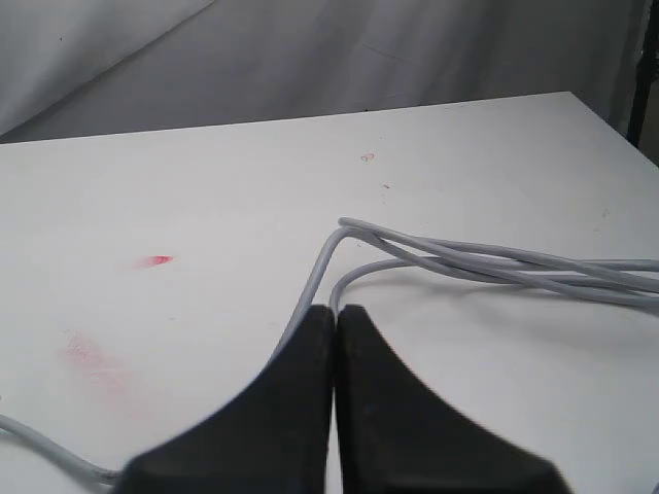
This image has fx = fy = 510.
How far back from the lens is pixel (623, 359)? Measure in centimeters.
about 31.2 cm
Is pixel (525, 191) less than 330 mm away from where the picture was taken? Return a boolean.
false
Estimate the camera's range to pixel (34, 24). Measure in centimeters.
about 84.7 cm
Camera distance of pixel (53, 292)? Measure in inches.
about 16.3 in
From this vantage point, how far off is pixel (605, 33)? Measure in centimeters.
about 84.0 cm
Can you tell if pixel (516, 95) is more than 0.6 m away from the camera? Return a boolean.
true
